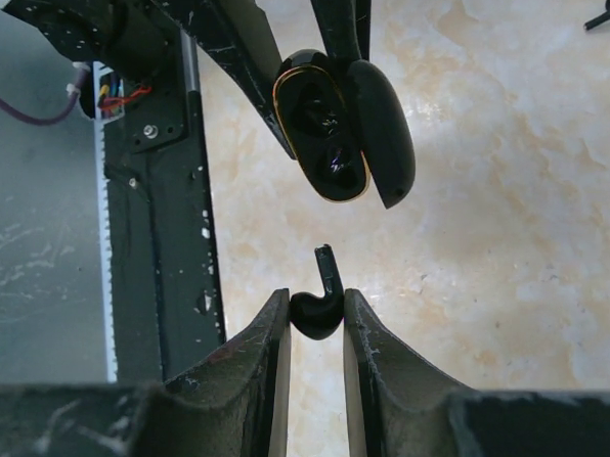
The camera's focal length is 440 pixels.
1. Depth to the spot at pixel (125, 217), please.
Roughly 44.9cm
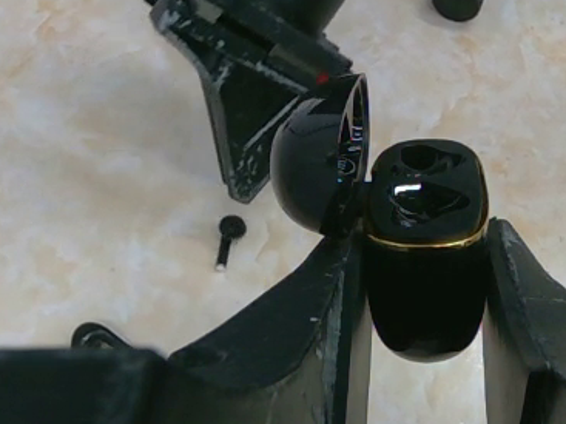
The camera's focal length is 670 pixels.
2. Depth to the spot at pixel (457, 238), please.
Roughly 10.8cm
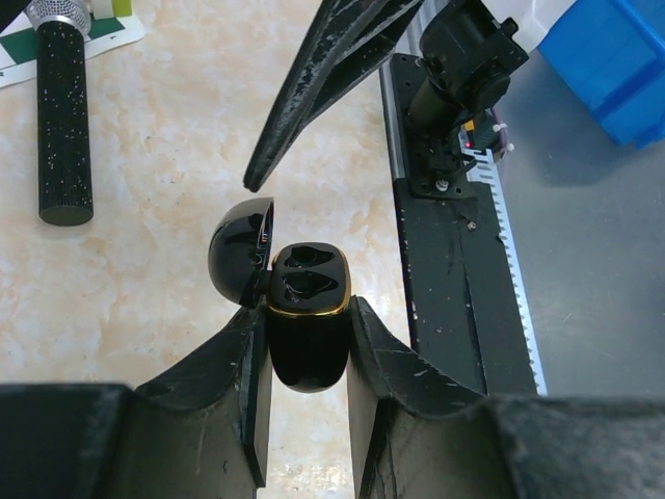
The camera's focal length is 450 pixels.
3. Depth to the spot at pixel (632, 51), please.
Roughly 54.8cm
